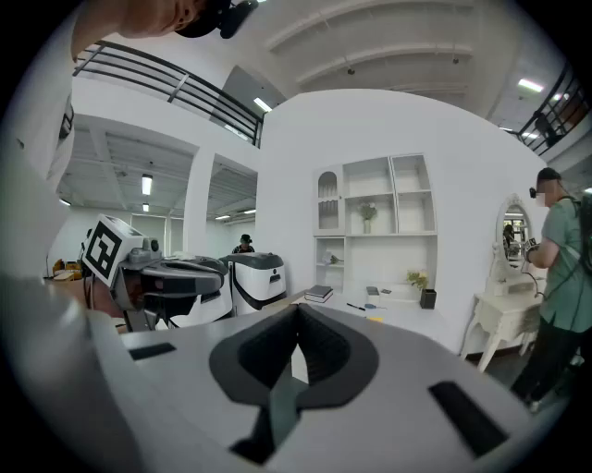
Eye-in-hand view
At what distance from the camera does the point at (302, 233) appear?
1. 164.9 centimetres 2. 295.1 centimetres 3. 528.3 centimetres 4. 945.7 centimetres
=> 1
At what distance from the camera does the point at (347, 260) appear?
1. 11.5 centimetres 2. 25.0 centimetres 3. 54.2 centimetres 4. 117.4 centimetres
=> 4
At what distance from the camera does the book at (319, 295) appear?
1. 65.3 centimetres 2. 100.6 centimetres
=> 2
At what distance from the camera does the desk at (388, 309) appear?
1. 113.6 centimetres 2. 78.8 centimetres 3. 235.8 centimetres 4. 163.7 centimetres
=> 2
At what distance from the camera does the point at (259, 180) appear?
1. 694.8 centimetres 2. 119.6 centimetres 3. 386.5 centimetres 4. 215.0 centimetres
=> 4
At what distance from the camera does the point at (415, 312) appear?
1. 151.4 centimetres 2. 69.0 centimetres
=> 2
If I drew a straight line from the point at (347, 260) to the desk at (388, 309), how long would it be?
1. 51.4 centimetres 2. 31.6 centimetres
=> 1
